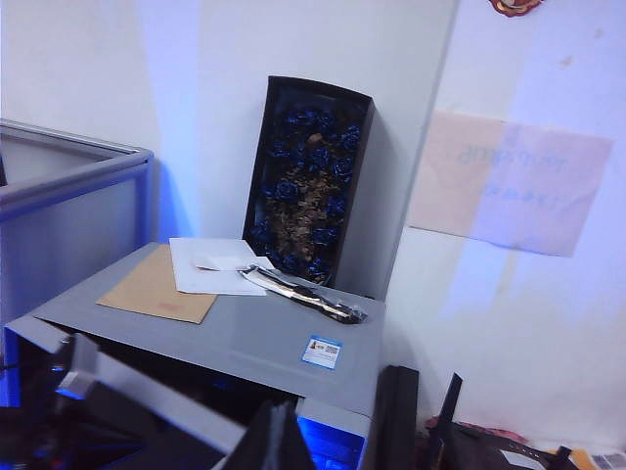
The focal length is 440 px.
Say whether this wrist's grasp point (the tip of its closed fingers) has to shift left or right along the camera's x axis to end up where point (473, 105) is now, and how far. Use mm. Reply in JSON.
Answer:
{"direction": "right", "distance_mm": 272}

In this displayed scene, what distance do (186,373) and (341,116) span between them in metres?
0.61

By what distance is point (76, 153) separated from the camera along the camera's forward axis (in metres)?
1.09

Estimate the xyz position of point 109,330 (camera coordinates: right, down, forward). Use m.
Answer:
(-0.267, 0.123, 0.570)

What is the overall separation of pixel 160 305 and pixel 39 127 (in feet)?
2.49

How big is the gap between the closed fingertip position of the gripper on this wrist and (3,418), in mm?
411

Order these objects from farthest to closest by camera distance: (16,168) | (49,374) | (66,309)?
1. (16,168)
2. (66,309)
3. (49,374)

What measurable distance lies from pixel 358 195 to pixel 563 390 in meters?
0.58

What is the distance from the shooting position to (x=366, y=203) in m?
1.04

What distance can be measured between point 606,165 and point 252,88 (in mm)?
715

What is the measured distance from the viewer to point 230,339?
0.60 meters

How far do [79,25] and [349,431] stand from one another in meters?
1.07

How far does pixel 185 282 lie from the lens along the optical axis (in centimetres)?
70.8

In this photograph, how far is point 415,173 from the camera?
81.7 cm

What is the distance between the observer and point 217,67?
3.305ft

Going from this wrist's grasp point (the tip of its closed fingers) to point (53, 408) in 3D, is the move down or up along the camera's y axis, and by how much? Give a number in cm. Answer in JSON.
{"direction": "down", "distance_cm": 12.5}

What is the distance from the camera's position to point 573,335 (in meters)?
0.85

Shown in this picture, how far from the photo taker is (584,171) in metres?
0.76

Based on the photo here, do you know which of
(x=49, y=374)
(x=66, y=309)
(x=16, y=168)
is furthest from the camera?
(x=16, y=168)

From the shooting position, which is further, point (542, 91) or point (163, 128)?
point (163, 128)

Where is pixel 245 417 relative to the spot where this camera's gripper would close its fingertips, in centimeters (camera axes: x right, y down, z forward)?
(-8.2, 18.9, 45.4)

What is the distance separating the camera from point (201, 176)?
1.10 m

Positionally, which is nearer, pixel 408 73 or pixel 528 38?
pixel 528 38

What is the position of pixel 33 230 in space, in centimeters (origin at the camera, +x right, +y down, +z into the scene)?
(-48.2, -0.5, 75.6)

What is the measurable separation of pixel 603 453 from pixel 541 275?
391 mm

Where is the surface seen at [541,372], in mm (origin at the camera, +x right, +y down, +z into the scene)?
(441, 275, 886)
